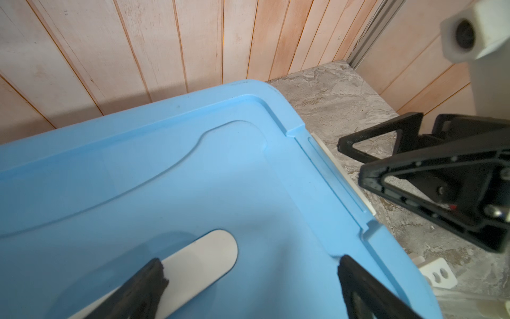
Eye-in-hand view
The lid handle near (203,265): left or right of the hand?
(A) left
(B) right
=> A
